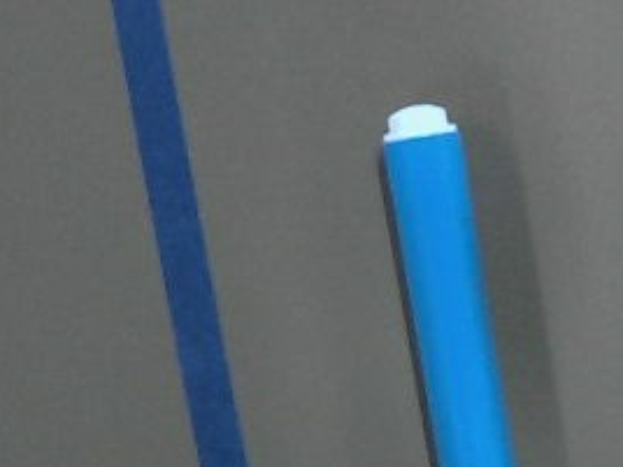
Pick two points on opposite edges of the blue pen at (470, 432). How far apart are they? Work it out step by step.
Real size ≈ 1.7 cm
Opposite edges: (428, 439), (510, 426)
Apparent size = √((510 − 428)² + (439 − 426)²) = 83 px
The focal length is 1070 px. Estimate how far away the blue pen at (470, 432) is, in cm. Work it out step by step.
Distance from the camera = focal length × real size / apparent size = 1070 × 1.7 / 83 = 21.9 cm
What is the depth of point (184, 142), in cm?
22.3
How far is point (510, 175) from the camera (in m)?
0.223
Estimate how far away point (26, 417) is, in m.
0.225
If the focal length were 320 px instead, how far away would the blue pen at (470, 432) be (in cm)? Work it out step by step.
Distance from the camera = focal length × real size / apparent size = 320 × 1.7 / 83 = 6.6 cm
